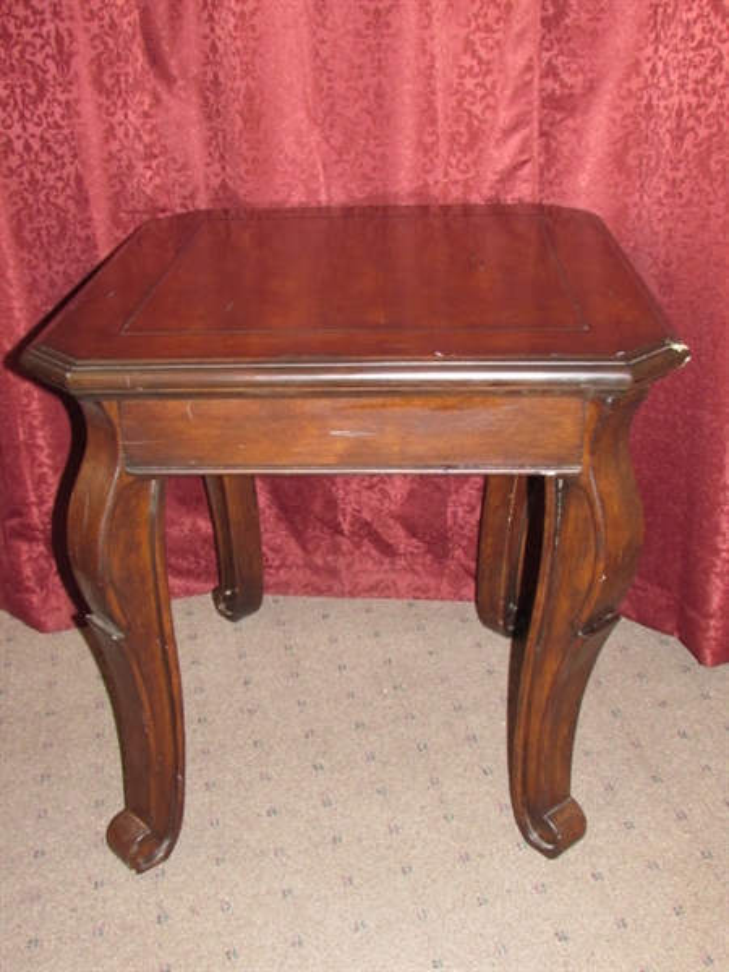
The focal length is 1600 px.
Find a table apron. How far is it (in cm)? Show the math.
Position in the image: (353, 434)
Opposite edges: (123, 434), (584, 428)
Apparent span = sqrt((584 - 123)**2 + (434 - 428)**2) = 461 px
Real span ~ 43.7 cm
Distance = focal length * real span / apparent span = 1600 * 43.7 / 461 = 151.7 cm
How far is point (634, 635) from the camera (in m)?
2.200
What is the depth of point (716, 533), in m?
2.015
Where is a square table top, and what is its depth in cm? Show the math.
Position in the image: (360, 302)
Opposite edges: (34, 341), (647, 292)
Apparent span = sqrt((647 - 34)**2 + (341 - 292)**2) = 615 px
Real span ~ 60.4 cm
Distance = focal length * real span / apparent span = 1600 * 60.4 / 615 = 157.1 cm
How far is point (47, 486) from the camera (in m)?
2.139
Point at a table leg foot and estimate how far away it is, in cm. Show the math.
Position in the image: (130, 637)
Opposite edges: (101, 407), (159, 861)
Apparent span = sqrt((159 - 101)**2 + (861 - 407)**2) = 458 px
Real span ~ 47.6 cm
Distance = focal length * real span / apparent span = 1600 * 47.6 / 458 = 166.3 cm
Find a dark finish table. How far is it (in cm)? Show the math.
Position in the image: (363, 400)
Opposite edges: (81, 473), (684, 357)
Apparent span = sqrt((684 - 81)**2 + (473 - 357)**2) = 614 px
Real span ~ 60.4 cm
Distance = focal length * real span / apparent span = 1600 * 60.4 / 614 = 157.4 cm
